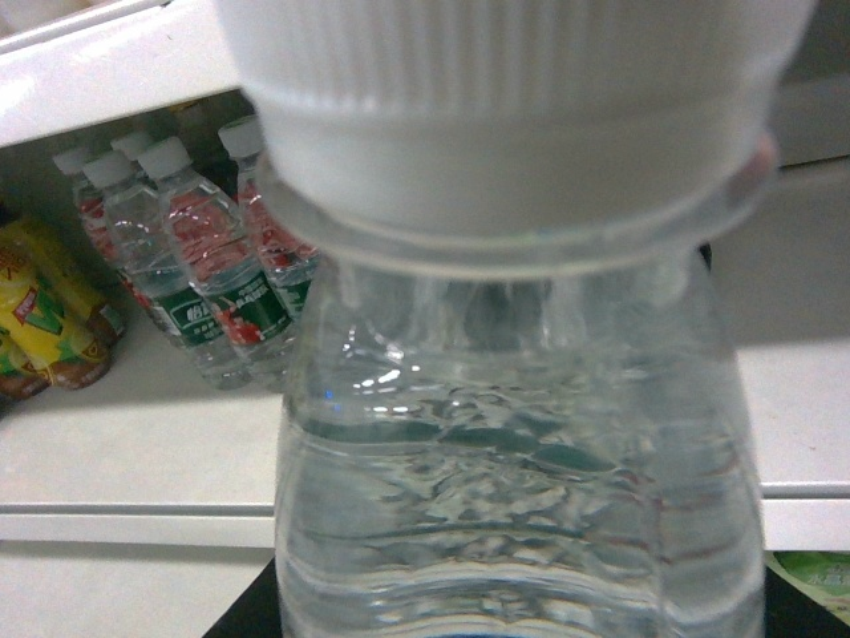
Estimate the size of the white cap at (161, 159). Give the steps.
True size ~ 3.2 cm
Endpoints: (144, 169), (184, 148)
Size in the image = sqrt((184 - 144)**2 + (169 - 148)**2) = 45 px
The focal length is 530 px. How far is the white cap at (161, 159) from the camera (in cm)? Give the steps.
Distance = focal length * true size / size in the image = 530 * 3.2 / 45 = 37.7 cm
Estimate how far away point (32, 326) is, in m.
0.52
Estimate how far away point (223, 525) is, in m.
0.40
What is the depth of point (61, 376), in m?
0.56
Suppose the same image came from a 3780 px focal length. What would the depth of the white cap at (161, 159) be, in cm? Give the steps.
Distance = focal length * true size / size in the image = 3780 * 3.2 / 45 = 268.8 cm
